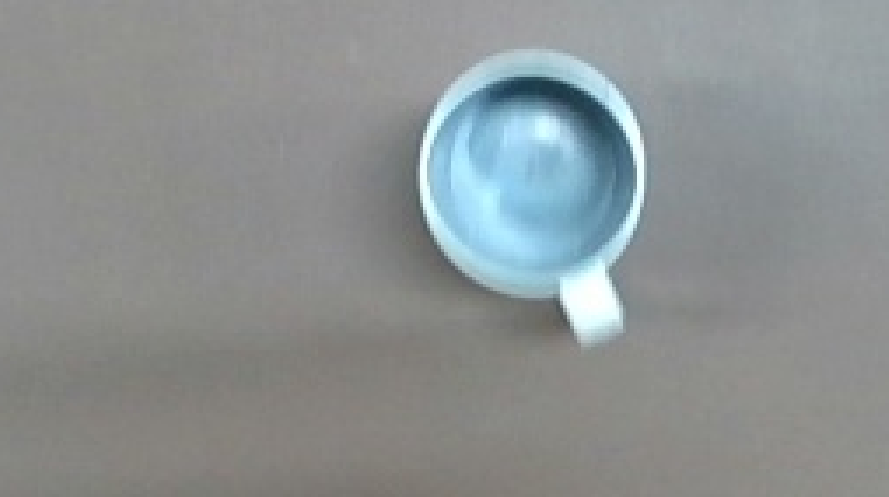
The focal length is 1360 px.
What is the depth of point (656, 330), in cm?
58.3
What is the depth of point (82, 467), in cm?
60.2
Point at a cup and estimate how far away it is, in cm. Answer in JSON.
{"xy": [533, 148], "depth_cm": 57.2}
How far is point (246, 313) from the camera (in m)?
0.592
